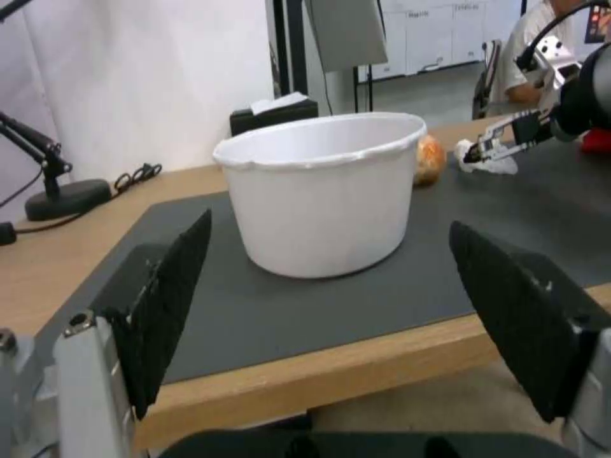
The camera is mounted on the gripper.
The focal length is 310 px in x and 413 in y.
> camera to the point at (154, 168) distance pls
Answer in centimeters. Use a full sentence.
Along the camera's viewing axis, the point at (154, 168) is 74.3 cm out.
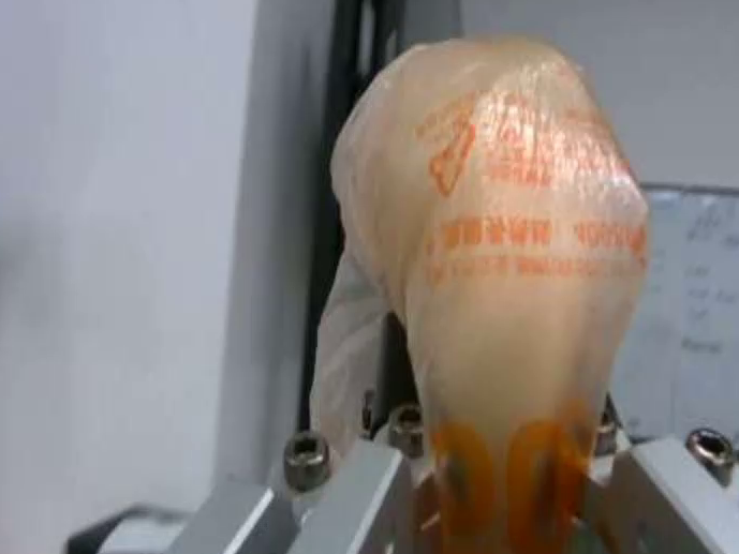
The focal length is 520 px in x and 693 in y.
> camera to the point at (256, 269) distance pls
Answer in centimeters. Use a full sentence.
Along the camera's viewing axis, the point at (256, 269) is 83.3 cm out.
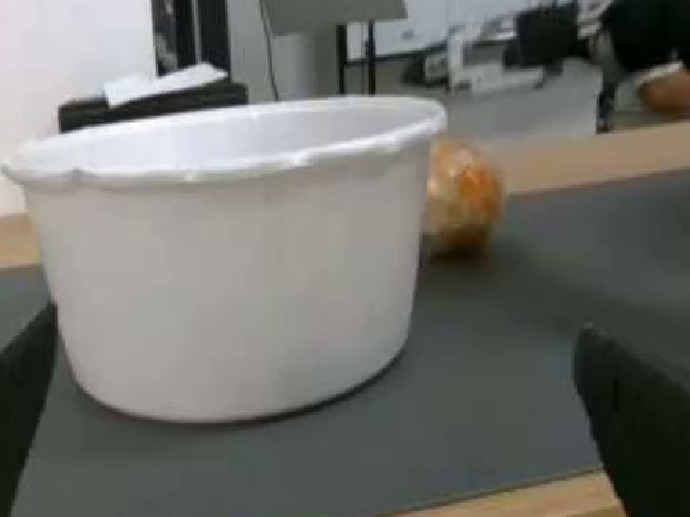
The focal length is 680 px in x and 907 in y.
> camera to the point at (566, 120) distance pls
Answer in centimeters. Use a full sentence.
Along the camera's viewing axis, the point at (566, 120) is 337.0 cm out.
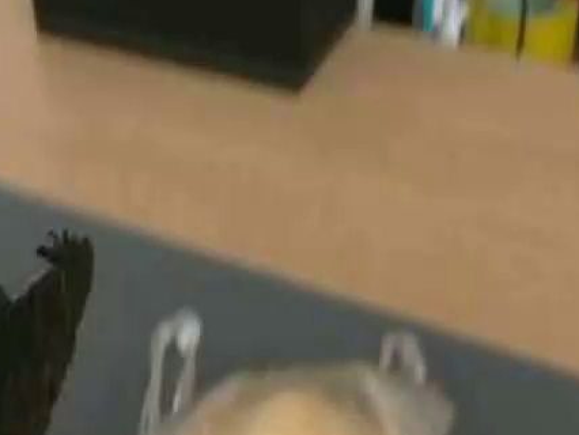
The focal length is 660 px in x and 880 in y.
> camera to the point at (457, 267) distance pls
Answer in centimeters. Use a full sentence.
Along the camera's viewing axis, the point at (457, 267) is 28.8 cm out.
